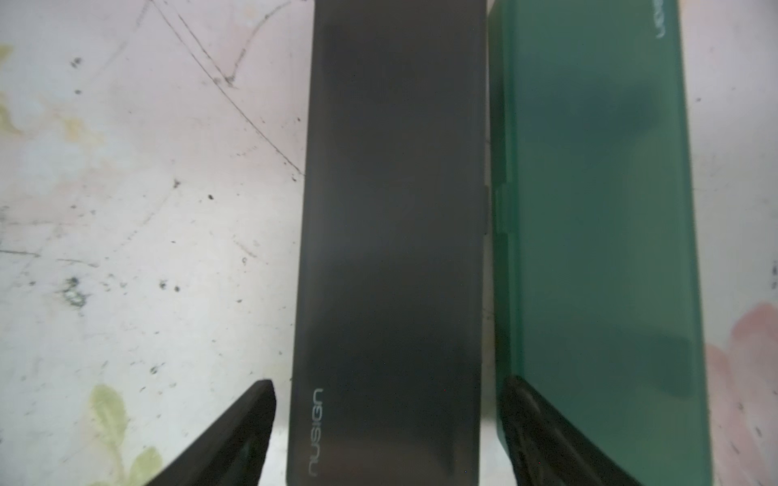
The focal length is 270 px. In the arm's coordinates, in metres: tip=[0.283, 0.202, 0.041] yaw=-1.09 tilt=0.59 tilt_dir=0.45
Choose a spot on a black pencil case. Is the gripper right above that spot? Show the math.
Black pencil case: pixel (396, 211)
Spot straight below the gripper: (386, 391)
Offset right in the image ≈ 0.002 m
Offset up in the image ≈ 0.061 m
Image right, in the arm's axes = (cos(yaw), sin(yaw)) = (cos(-1.09), sin(-1.09)) = (0.462, -0.887)
Image up, in the arm's axes = (-sin(yaw), cos(yaw)) = (0.887, 0.462)
Move = offset right × image right + offset up × image up = 0.002 × (0.462, -0.887) + 0.061 × (0.887, 0.462) = (0.055, 0.026) m
Target = tip + move = (0.283, 0.202) + (0.055, 0.026) = (0.338, 0.228) m
Length of the move = √(0.055² + 0.026²) = 0.061 m
Lined up (within 0.02 m)? 0.061 ≥ 0.02, so no
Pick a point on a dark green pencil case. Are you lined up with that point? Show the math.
Dark green pencil case: pixel (589, 211)
Spot straight below the gripper: (386, 391)
Offset right in the image ≈ 0.075 m
Offset up in the image ≈ 0.062 m
Image right, in the arm's axes = (cos(yaw), sin(yaw)) = (cos(-1.09), sin(-1.09)) = (0.462, -0.887)
Image up, in the arm's axes = (-sin(yaw), cos(yaw)) = (0.887, 0.462)
Move = offset right × image right + offset up × image up = 0.075 × (0.462, -0.887) + 0.062 × (0.887, 0.462) = (0.090, -0.038) m
Target = tip + move = (0.283, 0.202) + (0.090, -0.038) = (0.373, 0.164) m
Length of the move = √(0.090² + (-0.038)²) = 0.098 m
Lined up (within 0.02 m)? 0.098 ≥ 0.02, so no
